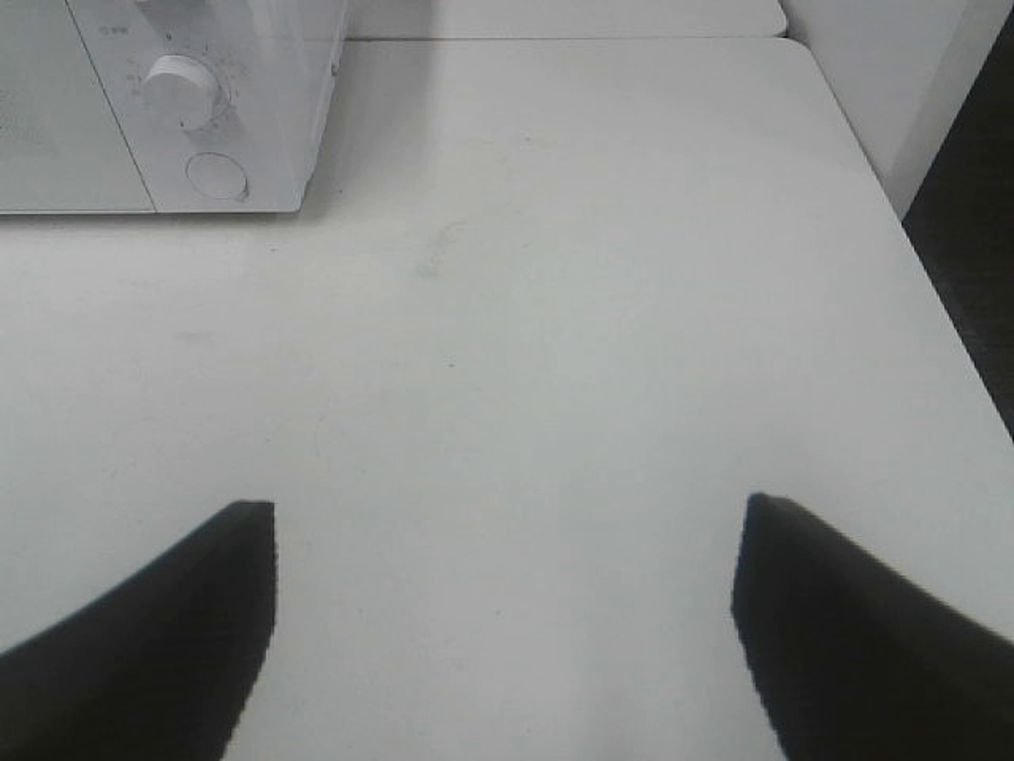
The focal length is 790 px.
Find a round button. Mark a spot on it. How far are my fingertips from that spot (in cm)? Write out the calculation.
Where the fingertips would meet: at (508, 555), depth ≈ 12.0 cm
Round button: at (216, 175), depth ≈ 49.4 cm
Ahead = object depth - fingertip depth = 49.4 - 12.0 = 37.4 cm
Right of the fingertips ≈ -18.0 cm
Down from the fingertips ≈ -14.0 cm
Straight-line distance = sqrt(ahead^2 + right^2 + down^2) = sqrt(37.4^2 + (-18.0)^2 + (-14.0)^2) = 43.8 cm
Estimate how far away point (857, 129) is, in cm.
61.1
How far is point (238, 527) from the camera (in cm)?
10.4
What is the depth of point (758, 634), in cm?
11.3
